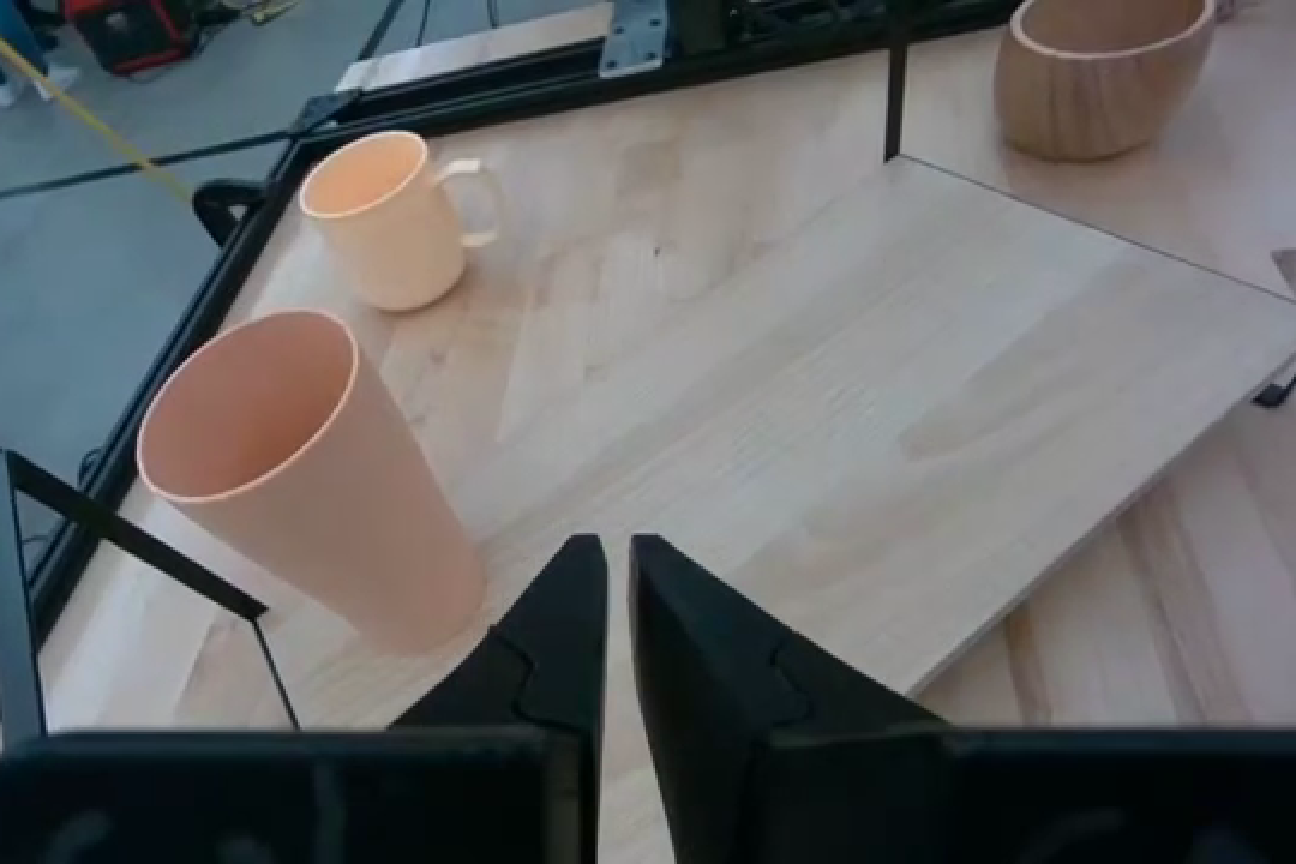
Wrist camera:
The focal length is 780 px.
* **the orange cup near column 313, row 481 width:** 2.7 inches
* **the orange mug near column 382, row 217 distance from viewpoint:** 18.1 inches
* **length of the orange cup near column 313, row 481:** 5.5 inches
